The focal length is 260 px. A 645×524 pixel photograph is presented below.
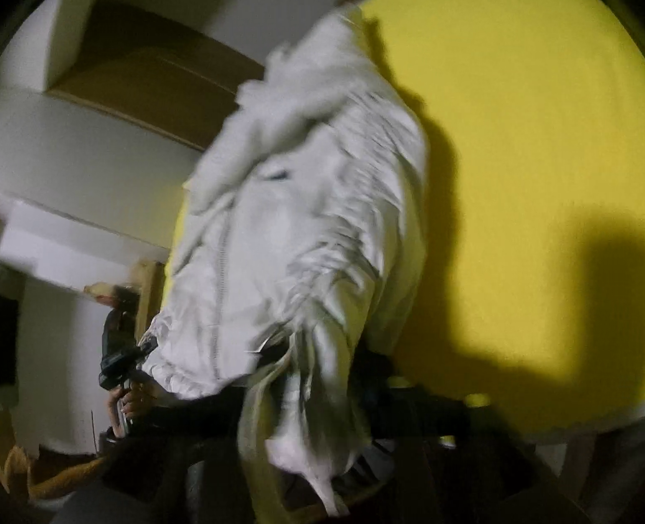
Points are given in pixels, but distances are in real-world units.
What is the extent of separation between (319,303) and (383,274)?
0.034m

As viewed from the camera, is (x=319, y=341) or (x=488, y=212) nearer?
(x=319, y=341)

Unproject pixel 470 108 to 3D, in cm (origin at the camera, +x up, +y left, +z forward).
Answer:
(12.0, -11.5, 14.9)

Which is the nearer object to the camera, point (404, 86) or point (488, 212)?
point (488, 212)

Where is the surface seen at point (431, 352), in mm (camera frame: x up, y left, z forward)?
(-52, -63, 132)

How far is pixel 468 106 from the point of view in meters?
0.150

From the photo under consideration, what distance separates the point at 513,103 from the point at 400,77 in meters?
0.137

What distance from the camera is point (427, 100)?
0.181 meters

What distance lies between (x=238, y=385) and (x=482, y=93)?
0.799ft

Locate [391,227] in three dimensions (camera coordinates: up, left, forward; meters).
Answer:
(0.017, -0.034, 0.123)

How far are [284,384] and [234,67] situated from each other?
1981mm

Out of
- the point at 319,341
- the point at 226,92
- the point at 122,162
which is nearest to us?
the point at 319,341

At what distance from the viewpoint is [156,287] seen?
0.897 metres

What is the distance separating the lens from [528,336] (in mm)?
94

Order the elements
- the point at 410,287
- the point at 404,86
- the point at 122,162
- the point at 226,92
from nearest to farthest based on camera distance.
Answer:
the point at 410,287 < the point at 404,86 < the point at 122,162 < the point at 226,92

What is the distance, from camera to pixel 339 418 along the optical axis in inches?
2.88

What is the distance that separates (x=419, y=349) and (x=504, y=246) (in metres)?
0.078

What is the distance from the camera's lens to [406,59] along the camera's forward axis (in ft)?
0.697

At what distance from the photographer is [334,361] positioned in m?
0.082

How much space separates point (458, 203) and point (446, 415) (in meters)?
0.129

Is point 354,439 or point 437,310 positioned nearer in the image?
point 354,439

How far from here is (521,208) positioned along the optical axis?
0.113 meters

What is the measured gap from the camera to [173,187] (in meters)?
0.898
